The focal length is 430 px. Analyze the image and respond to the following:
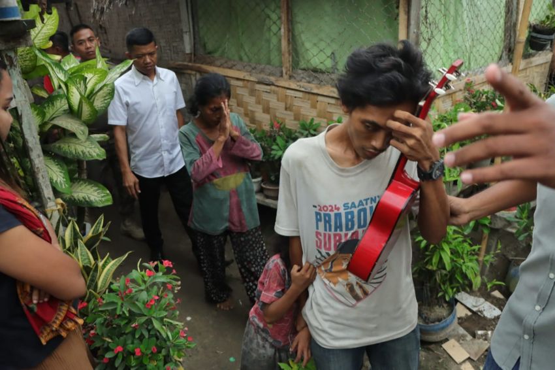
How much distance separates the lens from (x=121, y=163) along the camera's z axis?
3746 mm

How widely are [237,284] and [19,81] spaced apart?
2.59 metres

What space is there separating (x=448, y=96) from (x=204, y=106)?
252 centimetres

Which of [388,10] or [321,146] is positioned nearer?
[321,146]

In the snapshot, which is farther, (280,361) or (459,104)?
(459,104)

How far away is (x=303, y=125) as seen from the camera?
4.24m

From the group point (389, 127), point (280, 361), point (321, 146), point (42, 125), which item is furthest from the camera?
point (42, 125)

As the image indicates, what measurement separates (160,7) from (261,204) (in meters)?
2.89

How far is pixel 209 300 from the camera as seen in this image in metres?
3.76

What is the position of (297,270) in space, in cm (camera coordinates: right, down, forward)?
(8, 35, 175)

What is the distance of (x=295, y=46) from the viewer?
4.43m

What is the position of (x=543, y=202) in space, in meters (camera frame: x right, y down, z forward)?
(0.83, 0.06, 1.34)

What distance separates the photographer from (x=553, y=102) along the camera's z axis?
135 centimetres

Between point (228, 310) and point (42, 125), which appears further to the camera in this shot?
point (228, 310)

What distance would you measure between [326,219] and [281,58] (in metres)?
3.27

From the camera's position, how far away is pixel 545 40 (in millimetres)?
5027

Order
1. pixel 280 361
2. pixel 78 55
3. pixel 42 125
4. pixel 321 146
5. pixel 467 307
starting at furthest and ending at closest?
pixel 78 55, pixel 467 307, pixel 42 125, pixel 280 361, pixel 321 146

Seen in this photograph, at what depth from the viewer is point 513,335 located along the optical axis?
146 cm

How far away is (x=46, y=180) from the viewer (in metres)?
2.37

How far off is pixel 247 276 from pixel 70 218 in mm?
1402

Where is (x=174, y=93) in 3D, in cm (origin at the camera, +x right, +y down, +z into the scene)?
(-95, -84, 397)

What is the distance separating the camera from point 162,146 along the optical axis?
392 cm

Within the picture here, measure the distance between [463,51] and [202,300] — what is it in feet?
11.6
